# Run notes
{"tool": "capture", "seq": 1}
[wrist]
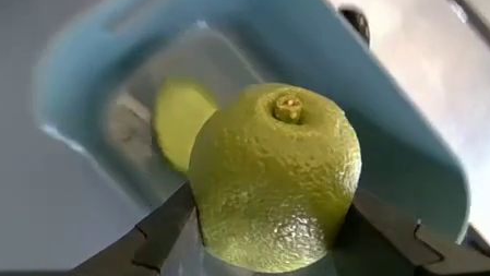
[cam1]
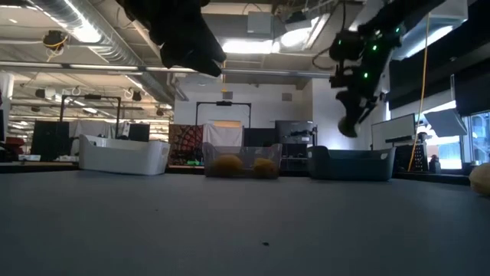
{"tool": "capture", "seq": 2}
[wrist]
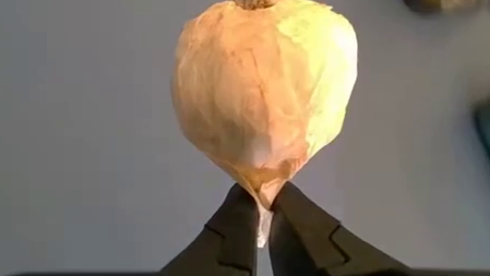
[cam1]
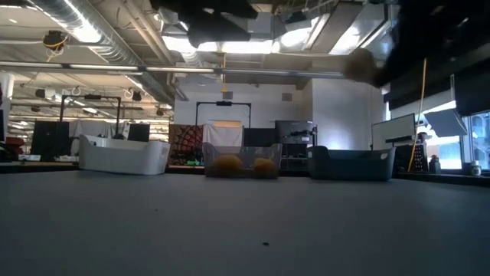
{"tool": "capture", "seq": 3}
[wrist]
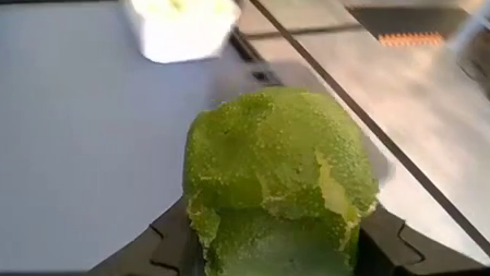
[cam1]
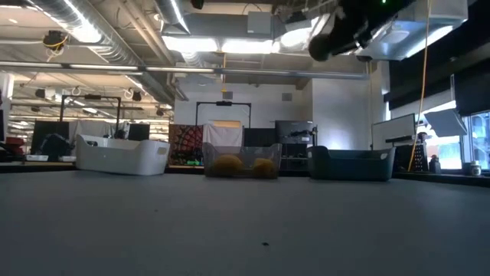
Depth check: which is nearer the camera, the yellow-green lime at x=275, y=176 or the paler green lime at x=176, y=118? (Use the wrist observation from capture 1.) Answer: The yellow-green lime
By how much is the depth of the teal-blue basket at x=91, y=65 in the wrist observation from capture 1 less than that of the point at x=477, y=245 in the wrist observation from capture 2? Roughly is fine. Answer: 12 cm
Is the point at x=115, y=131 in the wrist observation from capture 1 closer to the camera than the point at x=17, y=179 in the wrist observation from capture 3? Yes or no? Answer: Yes
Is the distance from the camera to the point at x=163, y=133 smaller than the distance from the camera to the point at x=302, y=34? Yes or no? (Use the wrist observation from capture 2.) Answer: No
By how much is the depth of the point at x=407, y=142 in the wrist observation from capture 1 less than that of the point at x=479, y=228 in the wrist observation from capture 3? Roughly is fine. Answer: 147 cm
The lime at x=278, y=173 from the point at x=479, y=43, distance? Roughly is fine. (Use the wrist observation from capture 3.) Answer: 352 cm
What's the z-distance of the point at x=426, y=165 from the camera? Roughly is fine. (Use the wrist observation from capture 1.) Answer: 21 cm
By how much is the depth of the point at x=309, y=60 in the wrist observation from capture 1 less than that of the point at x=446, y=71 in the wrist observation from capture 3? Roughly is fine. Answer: 245 cm
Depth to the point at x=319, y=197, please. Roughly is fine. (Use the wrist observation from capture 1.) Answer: 8 cm
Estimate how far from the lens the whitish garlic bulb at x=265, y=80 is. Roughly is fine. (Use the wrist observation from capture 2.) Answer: 8 cm
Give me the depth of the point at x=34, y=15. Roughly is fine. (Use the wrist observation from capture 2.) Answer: 25 cm
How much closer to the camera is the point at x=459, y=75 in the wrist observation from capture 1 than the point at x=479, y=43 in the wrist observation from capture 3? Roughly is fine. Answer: 262 cm
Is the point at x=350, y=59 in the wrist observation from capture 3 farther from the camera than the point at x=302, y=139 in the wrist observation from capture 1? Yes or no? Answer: Yes
